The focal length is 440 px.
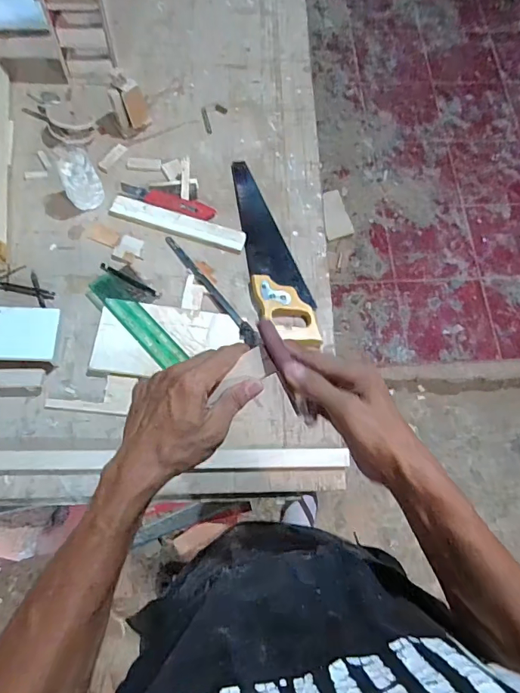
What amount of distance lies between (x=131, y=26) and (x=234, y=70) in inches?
10.44

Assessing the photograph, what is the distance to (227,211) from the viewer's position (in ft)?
2.871

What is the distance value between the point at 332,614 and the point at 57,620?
0.195m

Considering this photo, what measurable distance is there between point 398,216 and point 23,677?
5.443ft

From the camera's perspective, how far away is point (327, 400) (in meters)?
0.348

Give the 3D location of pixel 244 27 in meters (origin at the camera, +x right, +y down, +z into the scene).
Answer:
(-0.037, -0.756, 1.066)

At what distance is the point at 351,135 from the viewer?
69.38 inches

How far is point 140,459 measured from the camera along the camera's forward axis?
0.352 m

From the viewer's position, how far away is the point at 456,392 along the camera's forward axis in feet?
4.869

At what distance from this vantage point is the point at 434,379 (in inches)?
57.36

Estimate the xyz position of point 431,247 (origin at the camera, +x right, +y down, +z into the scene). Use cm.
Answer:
(61.2, -35.3, 158.9)

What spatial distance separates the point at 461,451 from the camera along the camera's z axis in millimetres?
1409

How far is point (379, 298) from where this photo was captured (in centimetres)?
149.5

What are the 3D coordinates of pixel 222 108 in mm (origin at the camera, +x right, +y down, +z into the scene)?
(-82, -520, 976)

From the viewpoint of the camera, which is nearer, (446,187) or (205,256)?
(205,256)

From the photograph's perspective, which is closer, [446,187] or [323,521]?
[323,521]

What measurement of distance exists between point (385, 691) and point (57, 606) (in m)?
0.229

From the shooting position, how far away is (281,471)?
718 mm

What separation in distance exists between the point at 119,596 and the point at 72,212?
1.072m

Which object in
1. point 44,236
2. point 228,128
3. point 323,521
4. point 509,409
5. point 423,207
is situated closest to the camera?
point 44,236

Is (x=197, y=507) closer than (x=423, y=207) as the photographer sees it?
Yes

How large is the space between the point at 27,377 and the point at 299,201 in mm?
606

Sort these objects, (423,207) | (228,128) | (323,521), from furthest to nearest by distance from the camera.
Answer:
(423,207)
(323,521)
(228,128)
